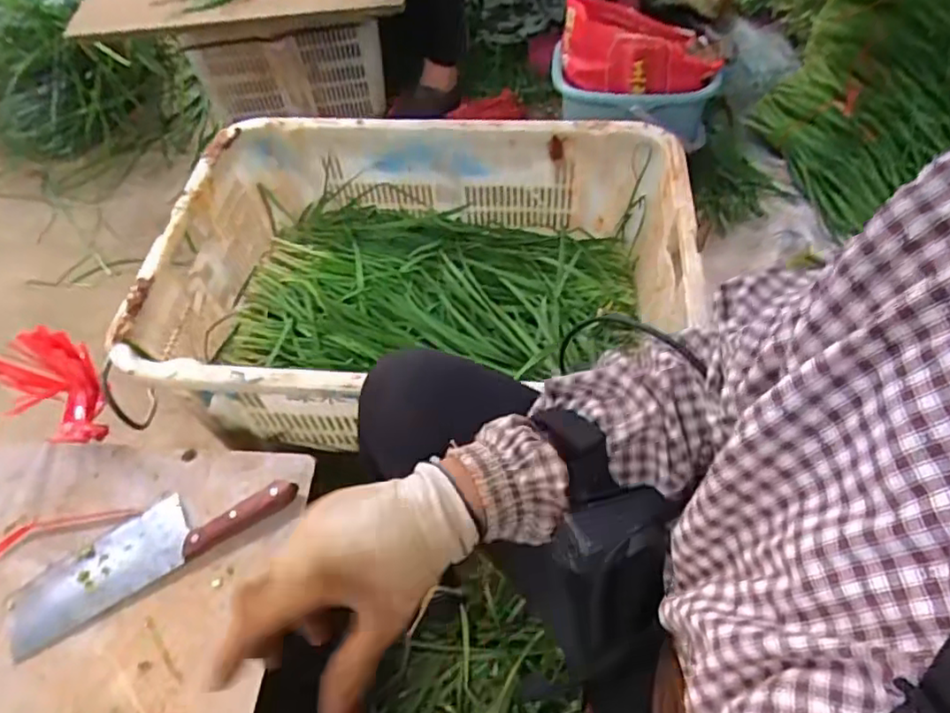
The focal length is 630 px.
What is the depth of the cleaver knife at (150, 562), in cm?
62.6
